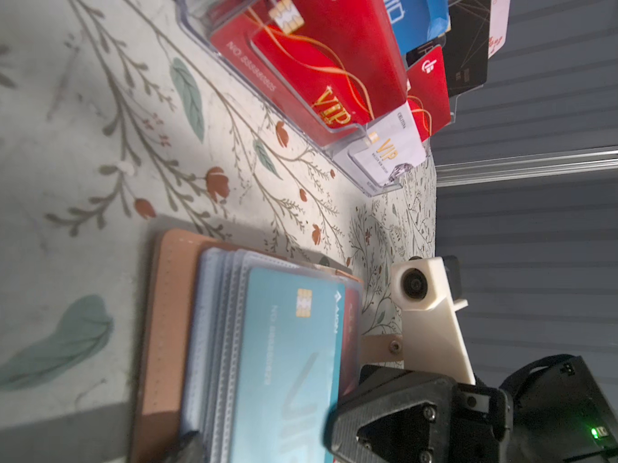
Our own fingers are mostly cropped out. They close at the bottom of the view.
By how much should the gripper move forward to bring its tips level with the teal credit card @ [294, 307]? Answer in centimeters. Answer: 4.4 centimetres.
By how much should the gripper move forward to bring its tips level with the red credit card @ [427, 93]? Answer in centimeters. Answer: 17.5 centimetres.
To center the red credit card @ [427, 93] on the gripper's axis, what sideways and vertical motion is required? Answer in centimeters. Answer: 5.4 centimetres right, 9.6 centimetres up.
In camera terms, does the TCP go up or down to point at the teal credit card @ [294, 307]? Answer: Up.
